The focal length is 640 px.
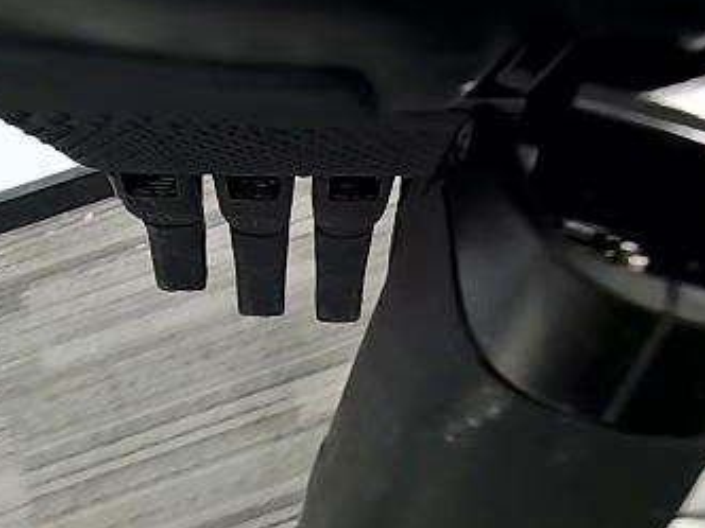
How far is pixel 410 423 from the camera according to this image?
0.074m

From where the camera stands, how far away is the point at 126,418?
0.579 m

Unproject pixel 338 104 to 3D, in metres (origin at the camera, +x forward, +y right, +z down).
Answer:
(0.065, -0.001, -0.016)

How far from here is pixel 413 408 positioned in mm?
74

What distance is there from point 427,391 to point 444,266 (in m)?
0.014

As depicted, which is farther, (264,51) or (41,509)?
(41,509)

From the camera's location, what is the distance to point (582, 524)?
0.228ft

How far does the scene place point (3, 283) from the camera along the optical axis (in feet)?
1.980

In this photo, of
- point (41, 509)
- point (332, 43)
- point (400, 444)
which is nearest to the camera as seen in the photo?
point (332, 43)

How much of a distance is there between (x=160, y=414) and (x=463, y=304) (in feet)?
1.852

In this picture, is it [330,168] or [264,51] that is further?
[330,168]

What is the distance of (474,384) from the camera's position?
0.220 ft

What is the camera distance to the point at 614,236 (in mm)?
65

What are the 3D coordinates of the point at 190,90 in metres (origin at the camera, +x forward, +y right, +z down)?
(0.062, -0.016, -0.017)

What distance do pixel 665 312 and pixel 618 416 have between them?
0.012 m

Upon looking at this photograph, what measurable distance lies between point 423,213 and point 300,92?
0.062 feet

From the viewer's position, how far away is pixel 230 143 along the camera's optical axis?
0.079m

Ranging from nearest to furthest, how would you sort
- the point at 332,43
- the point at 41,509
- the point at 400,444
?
the point at 332,43 → the point at 400,444 → the point at 41,509

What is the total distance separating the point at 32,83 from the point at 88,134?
1.7cm

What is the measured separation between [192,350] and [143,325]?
5.3 centimetres

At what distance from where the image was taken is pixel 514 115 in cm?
6.4

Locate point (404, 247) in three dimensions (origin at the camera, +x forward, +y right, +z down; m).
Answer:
(0.074, 0.006, -0.002)

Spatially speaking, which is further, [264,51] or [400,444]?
[400,444]
